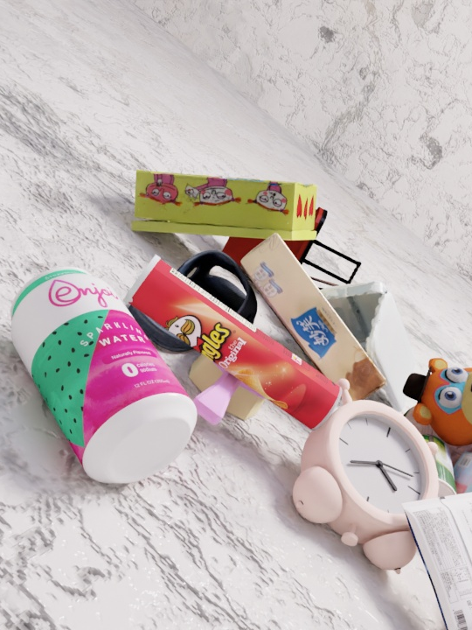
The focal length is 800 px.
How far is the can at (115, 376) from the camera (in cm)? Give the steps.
Opposite edges: (44, 273), (160, 470)
True size parallel to the image plane ~ 17.2 cm
Size in the image = sqrt((160 - 44)**2 + (470 - 273)**2) = 229 px
Distance from the camera = focal length * true size / size in the image = 800 * 17.2 / 229 = 60.1 cm
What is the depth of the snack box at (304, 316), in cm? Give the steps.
Opposite edges: (256, 246), (368, 396)
True size parallel to the image plane ~ 22.3 cm
Size in the image = sqrt((368 - 256)**2 + (396 - 246)**2) = 187 px
Distance from the camera = focal length * true size / size in the image = 800 * 22.3 / 187 = 95.4 cm
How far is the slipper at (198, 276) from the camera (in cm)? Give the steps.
Opposite edges: (150, 341), (244, 272)
True size parallel to the image plane ~ 13.3 cm
Size in the image = sqrt((244 - 150)**2 + (341 - 272)**2) = 117 px
Distance from the camera = focal length * true size / size in the image = 800 * 13.3 / 117 = 90.9 cm
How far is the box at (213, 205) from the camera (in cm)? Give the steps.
Opposite edges: (134, 200), (318, 213)
True size parallel to the image plane ~ 24.3 cm
Size in the image = sqrt((318 - 134)**2 + (213 - 200)**2) = 184 px
Distance from the camera = focal length * true size / size in the image = 800 * 24.3 / 184 = 105.7 cm
